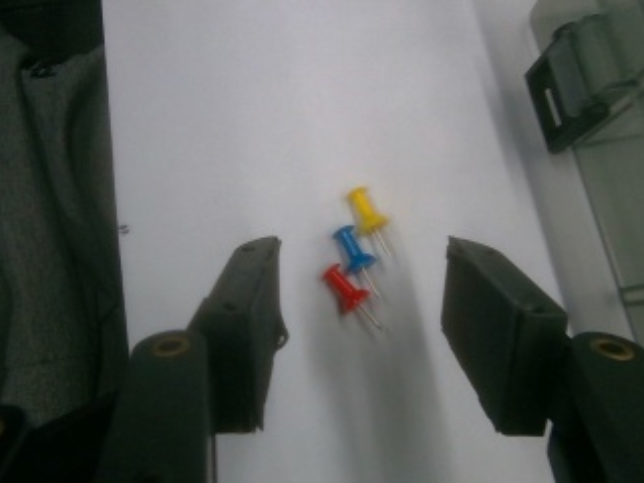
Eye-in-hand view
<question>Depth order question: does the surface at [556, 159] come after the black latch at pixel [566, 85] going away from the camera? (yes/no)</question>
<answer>Yes.</answer>
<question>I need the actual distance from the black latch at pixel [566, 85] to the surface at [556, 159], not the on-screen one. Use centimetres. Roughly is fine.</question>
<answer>Around 3 centimetres.</answer>
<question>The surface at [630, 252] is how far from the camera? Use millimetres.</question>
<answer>Around 128 millimetres.</answer>
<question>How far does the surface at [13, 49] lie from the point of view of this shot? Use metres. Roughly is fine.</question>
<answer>Around 0.22 metres.</answer>
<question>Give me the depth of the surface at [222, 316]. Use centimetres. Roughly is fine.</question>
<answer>Around 7 centimetres.</answer>
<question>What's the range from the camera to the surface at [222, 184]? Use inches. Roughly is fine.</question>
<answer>Around 5 inches.</answer>
